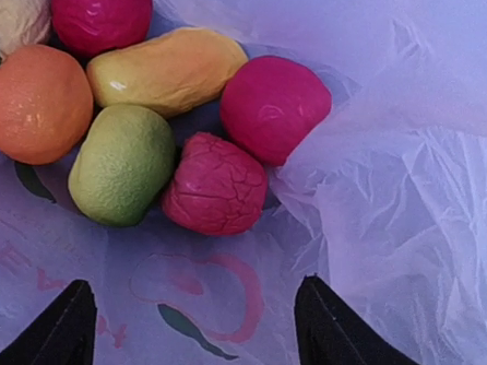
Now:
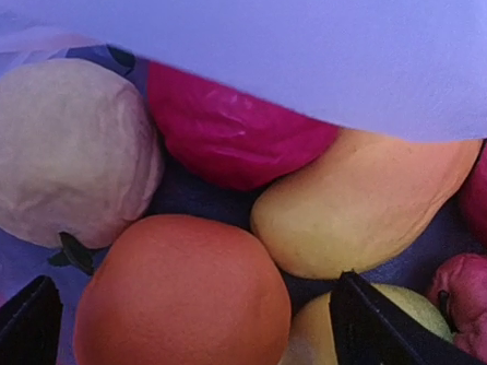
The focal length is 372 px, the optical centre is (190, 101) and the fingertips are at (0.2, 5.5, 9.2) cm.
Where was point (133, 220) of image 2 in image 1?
[27, 47]
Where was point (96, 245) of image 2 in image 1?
[5, 54]
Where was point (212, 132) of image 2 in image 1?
[72, 12]
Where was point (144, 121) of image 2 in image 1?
[46, 6]
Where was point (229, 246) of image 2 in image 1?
[55, 56]
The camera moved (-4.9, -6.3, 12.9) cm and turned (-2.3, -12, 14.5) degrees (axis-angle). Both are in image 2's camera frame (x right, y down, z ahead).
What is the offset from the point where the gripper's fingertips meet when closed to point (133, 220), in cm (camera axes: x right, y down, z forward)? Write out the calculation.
Match in image 1: (27, 47)
Lens distortion: noticeable, but triangulation still works here
Corrected for the turn = (27, 47) rotated by (2.3, 12, -14.5) degrees = (103, 66)
Disparity in y = 66 - 220 = -154 px
Pixels from centre = 66 - 101 = -35 px
Depth = (focal length × move down - pixels from centre × move ahead) / disparity = (372 × (-6.3) - (-35) × 12.9) / (-154) = (-2343.6 - (-451.5)) / (-154) = -1892.1 / (-154) = 12.3 cm
Right of the camera ≈ -1.9 cm
Down from the camera ≈ 4.1 cm
Offset = (right, down, depth) - fingertips = (-1.9, 4.1, 12.3) - (0.2, 5.5, 9.2) = (-2.1, -1.4, 3.1) cm
Is that point where the fingertips would close? no
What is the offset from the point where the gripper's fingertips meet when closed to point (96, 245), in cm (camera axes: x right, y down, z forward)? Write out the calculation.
Match in image 1: (5, 54)
Lens distortion: noticeable, but triangulation still works here
Corrected for the turn = (5, 54) rotated by (2.3, 12, -14.5) degrees = (86, 78)
Disparity in y = 78 - 245 = -167 px
Pixels from centre = 78 - 101 = -23 px
Depth = (focal length × move down - pixels from centre × move ahead) / disparity = (372 × (-6.3) - (-23) × 12.9) / (-167) = (-2343.6 - (-296.7)) / (-167) = -2046.9 / (-167) = 12.3 cm
Right of the camera ≈ -3.3 cm
Down from the camera ≈ 5.1 cm
Offset = (right, down, depth) - fingertips = (-3.3, 5.1, 12.3) - (0.2, 5.5, 9.2) = (-3.5, -0.4, 3.1) cm
Is that point where the fingertips would close? no
